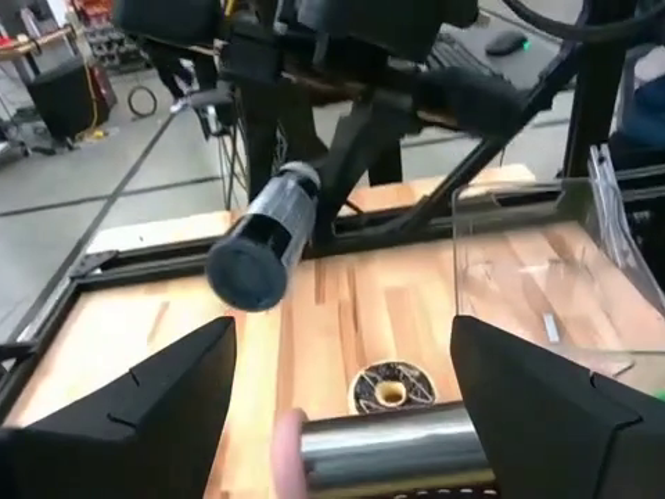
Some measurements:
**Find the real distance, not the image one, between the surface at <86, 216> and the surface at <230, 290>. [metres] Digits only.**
3.064

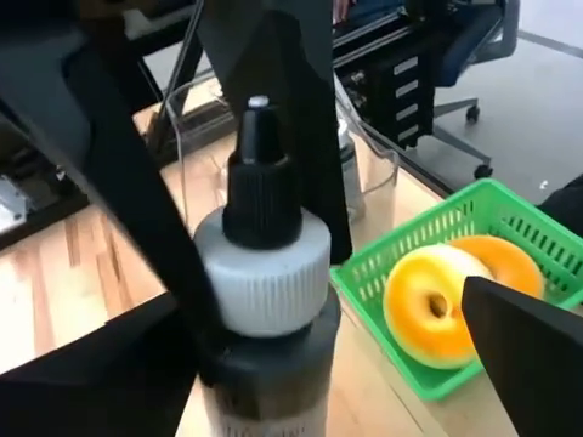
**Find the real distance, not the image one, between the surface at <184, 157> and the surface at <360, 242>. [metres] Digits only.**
0.307

